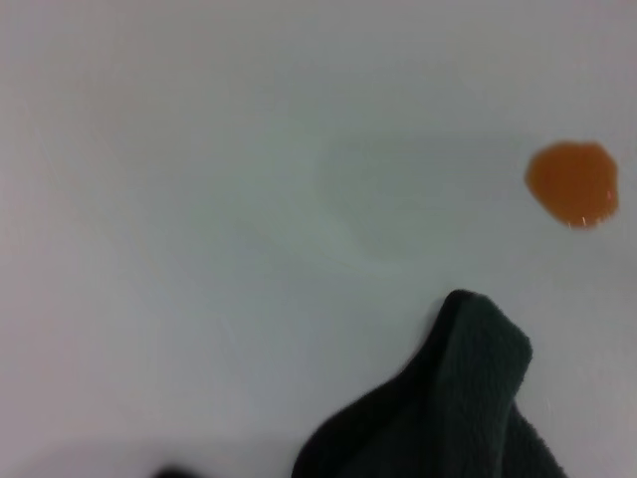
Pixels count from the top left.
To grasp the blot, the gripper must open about 40 millimeters.
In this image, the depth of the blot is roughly 266 millimeters.
